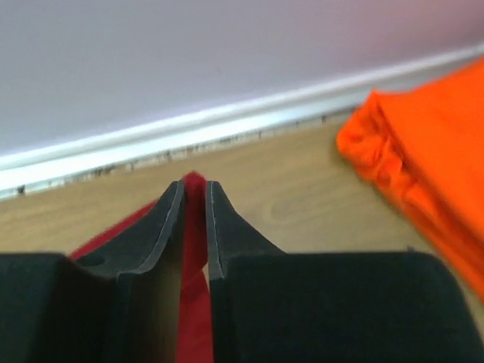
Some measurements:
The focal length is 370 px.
The forward distance from the fingertips along the gripper's axis to the cloth seen at (x=431, y=144) is 76 mm.
With respect to the fingers, the cloth seen at (x=431, y=144) is located on the right.
